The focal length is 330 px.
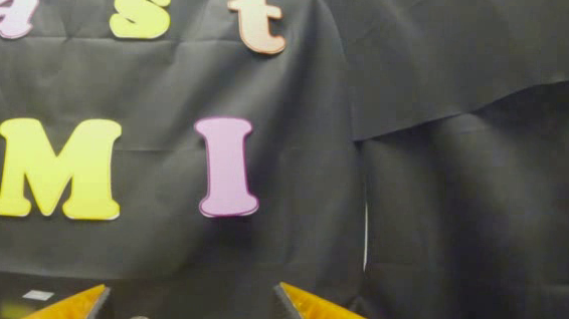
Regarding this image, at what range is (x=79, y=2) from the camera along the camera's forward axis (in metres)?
0.79

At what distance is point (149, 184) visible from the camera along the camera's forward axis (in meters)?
0.77

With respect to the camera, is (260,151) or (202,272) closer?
(202,272)

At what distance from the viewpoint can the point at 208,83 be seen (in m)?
0.90

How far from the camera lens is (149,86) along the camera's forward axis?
83.7cm

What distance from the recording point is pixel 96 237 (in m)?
0.68

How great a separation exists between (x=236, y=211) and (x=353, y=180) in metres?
0.38

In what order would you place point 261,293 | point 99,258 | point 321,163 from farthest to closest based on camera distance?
point 321,163 > point 261,293 > point 99,258

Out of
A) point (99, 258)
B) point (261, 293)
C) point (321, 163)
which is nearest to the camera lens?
point (99, 258)

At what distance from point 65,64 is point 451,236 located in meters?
1.15

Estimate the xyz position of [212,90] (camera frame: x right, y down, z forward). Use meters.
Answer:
(-0.202, -0.229, 0.906)

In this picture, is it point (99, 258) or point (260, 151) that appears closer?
point (99, 258)

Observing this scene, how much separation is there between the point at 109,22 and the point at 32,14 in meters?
0.27

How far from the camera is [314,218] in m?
0.93

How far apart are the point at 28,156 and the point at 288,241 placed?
76.3 centimetres

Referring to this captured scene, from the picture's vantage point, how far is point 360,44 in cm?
101.6

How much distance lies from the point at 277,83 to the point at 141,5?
0.54 m

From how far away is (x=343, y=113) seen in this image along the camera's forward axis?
1.05m

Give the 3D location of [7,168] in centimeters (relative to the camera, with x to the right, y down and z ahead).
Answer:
(-69.5, 2.3, 60.0)

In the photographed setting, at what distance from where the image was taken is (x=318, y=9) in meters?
1.15

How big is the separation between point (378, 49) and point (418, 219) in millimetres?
574

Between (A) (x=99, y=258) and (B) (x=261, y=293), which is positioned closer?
(A) (x=99, y=258)

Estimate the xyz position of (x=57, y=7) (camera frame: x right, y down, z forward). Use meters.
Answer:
(-0.683, -0.584, 0.744)
